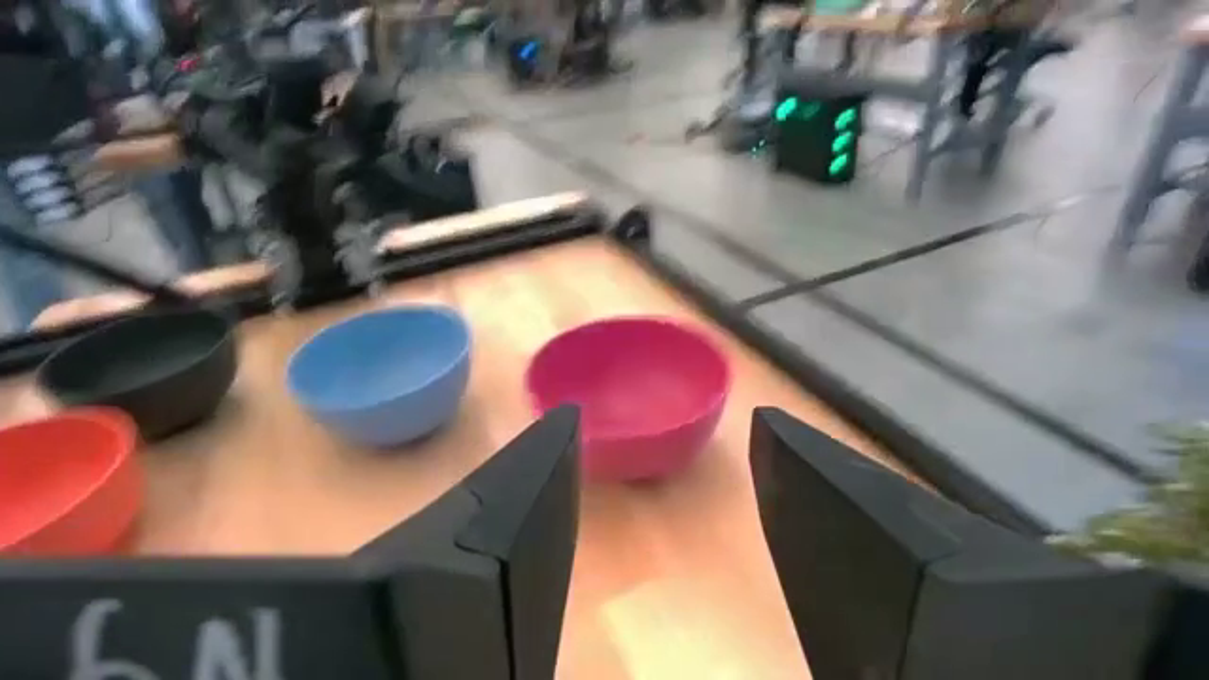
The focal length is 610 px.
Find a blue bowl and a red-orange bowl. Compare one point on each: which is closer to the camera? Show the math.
Blue bowl: at (380, 369), depth ≈ 55.5 cm
Red-orange bowl: at (68, 465), depth ≈ 44.4 cm
Compare the depths: 44.4 < 55.5
Closer: red-orange bowl
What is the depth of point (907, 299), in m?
2.37
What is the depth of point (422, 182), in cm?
61.3
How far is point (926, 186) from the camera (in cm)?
334.3
